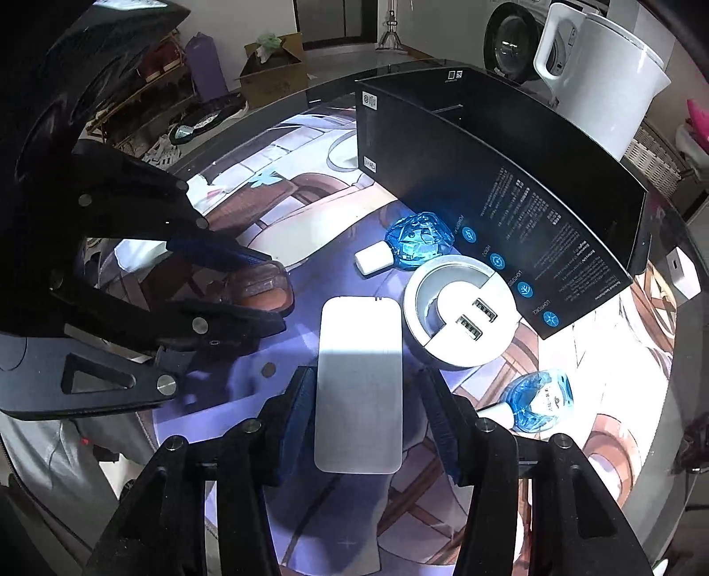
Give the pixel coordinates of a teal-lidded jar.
I can't spot any teal-lidded jar.
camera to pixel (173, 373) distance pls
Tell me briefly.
Roughly 2.9 inches from the viewpoint.
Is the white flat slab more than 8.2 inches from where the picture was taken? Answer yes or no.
No.
